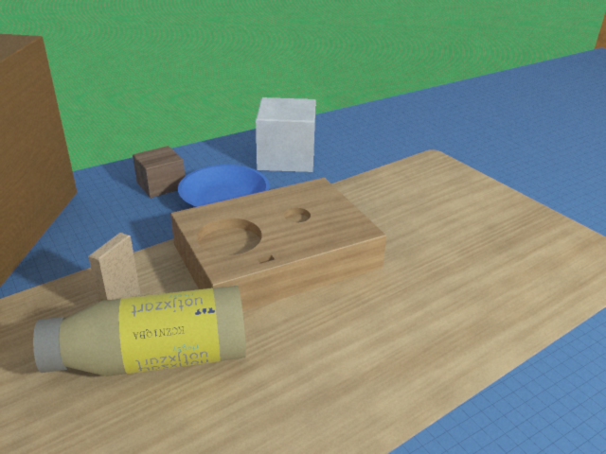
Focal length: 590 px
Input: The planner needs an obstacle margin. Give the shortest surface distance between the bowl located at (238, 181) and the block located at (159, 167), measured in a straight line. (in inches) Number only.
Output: 0.2
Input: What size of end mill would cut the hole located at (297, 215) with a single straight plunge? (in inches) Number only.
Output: 0.8
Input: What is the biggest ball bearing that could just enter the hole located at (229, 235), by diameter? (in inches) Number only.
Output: 1.8
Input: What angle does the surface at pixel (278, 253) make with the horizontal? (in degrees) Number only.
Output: 1
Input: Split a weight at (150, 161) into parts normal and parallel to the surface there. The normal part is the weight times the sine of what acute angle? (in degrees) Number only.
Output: 90
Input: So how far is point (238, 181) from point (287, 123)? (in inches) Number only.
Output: 2.7
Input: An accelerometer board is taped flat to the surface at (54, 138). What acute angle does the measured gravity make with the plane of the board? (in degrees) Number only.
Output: 0
